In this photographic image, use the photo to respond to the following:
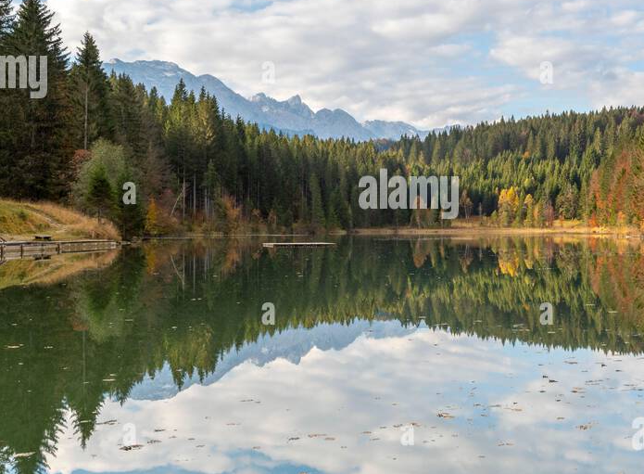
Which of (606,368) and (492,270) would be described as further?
(492,270)

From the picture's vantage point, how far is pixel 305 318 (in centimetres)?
2014

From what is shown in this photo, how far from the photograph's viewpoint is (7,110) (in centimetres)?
6240

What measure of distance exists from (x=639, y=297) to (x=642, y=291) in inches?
71.2

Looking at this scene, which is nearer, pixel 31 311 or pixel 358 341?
pixel 358 341

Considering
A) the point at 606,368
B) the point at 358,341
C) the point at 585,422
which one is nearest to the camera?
the point at 585,422

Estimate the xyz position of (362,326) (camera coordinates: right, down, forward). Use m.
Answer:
(1.15, 2.45, 19.41)

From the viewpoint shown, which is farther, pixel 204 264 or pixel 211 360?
pixel 204 264

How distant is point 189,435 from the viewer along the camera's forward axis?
9.83 m

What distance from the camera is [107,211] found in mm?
62666

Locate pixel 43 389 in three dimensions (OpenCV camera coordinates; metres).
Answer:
(-4.45, 2.46, 12.20)

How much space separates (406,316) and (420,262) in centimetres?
2933

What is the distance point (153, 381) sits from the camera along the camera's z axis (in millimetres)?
12987

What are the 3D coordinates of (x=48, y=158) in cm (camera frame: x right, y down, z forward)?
(-2266, -661, 6327)

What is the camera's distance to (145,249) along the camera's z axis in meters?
58.9

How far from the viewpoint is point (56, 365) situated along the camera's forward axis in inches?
547

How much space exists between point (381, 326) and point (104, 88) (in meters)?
65.0

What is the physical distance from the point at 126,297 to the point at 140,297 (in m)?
0.44

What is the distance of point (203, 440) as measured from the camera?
9635mm

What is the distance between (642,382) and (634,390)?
0.61 m

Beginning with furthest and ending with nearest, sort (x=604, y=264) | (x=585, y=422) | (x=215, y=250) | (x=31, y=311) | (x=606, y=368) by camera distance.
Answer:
1. (x=215, y=250)
2. (x=604, y=264)
3. (x=31, y=311)
4. (x=606, y=368)
5. (x=585, y=422)

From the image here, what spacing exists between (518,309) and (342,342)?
766cm

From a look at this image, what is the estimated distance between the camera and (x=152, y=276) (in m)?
33.5
